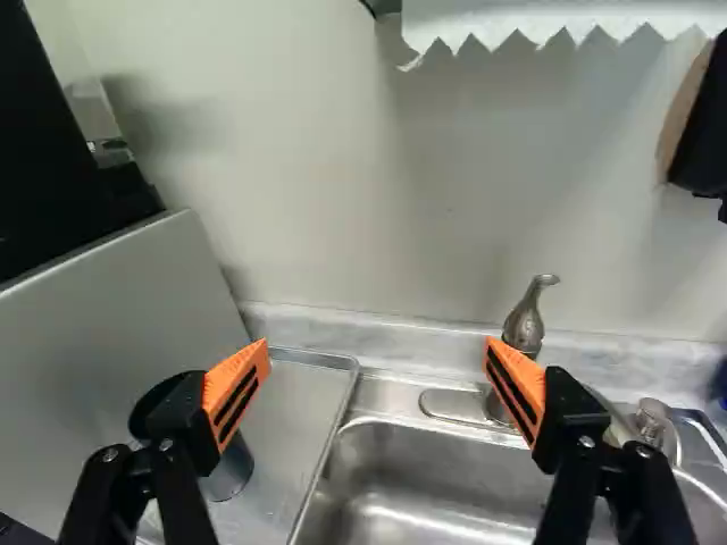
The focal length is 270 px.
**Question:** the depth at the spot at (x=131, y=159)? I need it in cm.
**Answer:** 36.5 centimetres

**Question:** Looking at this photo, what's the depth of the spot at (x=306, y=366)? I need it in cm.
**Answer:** 54.9 centimetres

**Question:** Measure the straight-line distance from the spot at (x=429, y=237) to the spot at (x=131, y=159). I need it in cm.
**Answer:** 43.5 centimetres

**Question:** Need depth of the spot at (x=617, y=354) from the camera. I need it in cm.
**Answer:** 42.7 centimetres

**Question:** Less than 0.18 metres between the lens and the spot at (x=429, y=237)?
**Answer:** no

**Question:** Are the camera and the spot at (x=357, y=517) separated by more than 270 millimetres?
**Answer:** yes

